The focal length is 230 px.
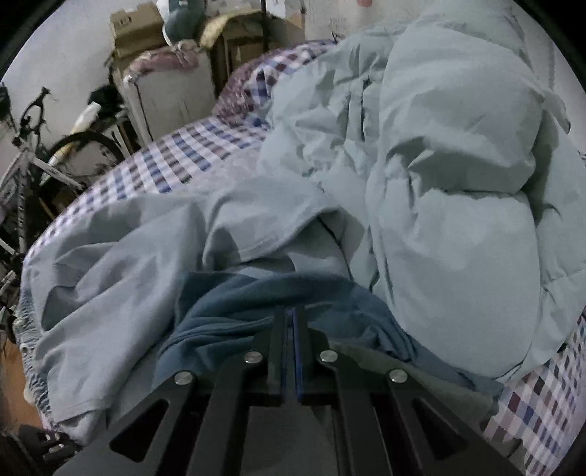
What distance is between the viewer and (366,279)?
204mm

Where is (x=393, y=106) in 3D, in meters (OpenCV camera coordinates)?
(0.079, -0.112, 0.130)

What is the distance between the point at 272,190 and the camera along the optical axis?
221 millimetres

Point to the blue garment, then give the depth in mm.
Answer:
(238, 311), 177 mm

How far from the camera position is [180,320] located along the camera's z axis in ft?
0.593

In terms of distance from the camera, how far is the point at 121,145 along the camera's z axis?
100.9 cm

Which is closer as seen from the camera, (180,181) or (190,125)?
(180,181)

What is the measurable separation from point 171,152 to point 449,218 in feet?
1.930

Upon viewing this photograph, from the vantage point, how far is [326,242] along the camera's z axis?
21.2cm

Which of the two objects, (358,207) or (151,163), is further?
(151,163)

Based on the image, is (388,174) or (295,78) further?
(295,78)

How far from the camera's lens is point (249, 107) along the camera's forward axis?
1.640 feet

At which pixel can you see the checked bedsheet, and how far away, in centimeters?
[175,161], 44.7 centimeters

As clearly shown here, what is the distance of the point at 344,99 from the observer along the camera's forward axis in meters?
0.266

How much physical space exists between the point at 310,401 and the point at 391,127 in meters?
0.167

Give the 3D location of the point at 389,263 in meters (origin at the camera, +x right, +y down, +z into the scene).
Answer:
(0.069, 0.007, 0.145)

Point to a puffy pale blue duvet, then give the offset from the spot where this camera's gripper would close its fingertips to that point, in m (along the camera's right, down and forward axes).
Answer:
(457,182), offset (0.113, -0.085, -0.013)

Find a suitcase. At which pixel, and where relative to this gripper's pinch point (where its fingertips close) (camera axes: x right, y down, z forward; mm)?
[175, 95], offset (-498, -729, 582)

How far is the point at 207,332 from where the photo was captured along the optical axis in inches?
5.69

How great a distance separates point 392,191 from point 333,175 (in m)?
0.092

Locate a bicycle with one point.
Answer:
(33,154)

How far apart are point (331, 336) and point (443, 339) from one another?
0.290 ft
